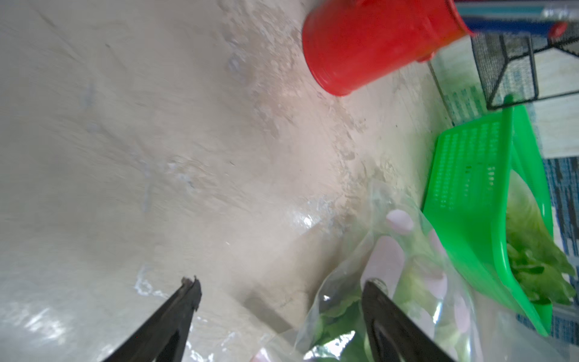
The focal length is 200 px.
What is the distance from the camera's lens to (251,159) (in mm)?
170

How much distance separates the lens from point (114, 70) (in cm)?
12.4

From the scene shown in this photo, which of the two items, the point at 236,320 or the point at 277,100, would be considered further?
the point at 277,100

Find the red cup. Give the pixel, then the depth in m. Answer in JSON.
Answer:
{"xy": [370, 47], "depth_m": 0.164}

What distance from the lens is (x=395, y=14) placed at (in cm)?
13.8

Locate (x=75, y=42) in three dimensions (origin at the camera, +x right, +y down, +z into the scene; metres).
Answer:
(-0.117, -0.072, 0.116)

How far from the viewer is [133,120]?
0.13 metres

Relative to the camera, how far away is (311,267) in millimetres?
198

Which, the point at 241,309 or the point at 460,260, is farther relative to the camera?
the point at 460,260

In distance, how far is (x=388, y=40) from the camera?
0.15 m

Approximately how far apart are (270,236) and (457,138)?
339 millimetres

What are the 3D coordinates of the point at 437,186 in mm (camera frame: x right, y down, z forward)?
(241, 16, 311)

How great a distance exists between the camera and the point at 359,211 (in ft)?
0.79

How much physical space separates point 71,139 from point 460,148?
1.428ft

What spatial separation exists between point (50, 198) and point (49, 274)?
0.04 metres

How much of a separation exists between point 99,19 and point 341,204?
0.23m

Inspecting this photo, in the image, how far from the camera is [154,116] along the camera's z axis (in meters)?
0.13

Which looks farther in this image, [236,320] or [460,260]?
[460,260]
